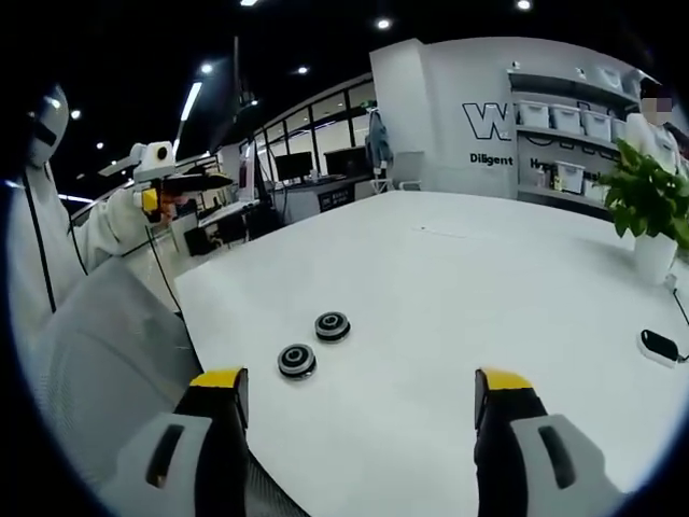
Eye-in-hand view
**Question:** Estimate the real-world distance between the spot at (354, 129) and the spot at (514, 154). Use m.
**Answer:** 2.60 metres

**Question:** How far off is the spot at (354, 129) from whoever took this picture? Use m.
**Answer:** 3.41 metres

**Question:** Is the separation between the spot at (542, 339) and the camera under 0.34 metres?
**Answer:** Yes

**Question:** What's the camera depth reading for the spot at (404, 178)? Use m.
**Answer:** 2.39 metres

